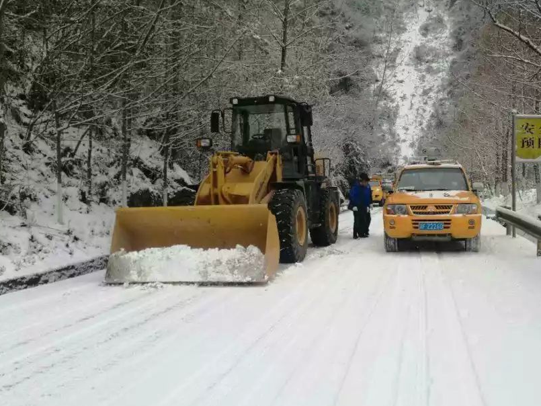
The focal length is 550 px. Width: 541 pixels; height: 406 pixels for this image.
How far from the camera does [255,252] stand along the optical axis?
7295 millimetres

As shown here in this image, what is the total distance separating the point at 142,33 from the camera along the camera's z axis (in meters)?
10.5

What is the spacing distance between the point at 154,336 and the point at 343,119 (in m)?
27.4

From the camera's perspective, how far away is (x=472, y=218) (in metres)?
9.81

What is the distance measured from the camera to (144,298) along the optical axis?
6.62 meters

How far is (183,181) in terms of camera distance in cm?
1756

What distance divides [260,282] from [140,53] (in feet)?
19.3

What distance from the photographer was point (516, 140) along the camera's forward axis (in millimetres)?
12244

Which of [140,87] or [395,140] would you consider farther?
[395,140]

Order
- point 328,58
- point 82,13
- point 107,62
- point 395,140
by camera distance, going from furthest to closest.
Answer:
1. point 395,140
2. point 328,58
3. point 107,62
4. point 82,13

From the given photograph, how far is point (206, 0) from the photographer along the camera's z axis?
538 inches

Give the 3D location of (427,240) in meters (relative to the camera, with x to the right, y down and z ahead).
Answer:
(3.05, 0.72, 10.45)

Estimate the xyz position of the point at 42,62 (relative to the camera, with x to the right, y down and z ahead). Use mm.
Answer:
(-3955, -2444, 9933)

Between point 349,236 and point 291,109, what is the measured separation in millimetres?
4949

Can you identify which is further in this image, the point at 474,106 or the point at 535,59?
the point at 474,106

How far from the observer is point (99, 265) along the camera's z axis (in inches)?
365

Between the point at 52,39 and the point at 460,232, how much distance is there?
8.56 meters

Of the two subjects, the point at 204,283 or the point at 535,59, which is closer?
the point at 204,283

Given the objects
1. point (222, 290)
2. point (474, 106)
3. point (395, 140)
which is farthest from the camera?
point (395, 140)

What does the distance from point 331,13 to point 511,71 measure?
24706 mm

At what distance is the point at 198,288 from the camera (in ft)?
23.6

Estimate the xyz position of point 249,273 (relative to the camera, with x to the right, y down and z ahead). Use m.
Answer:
(-0.27, 0.92, 7.17)

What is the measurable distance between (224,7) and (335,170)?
70.6 ft
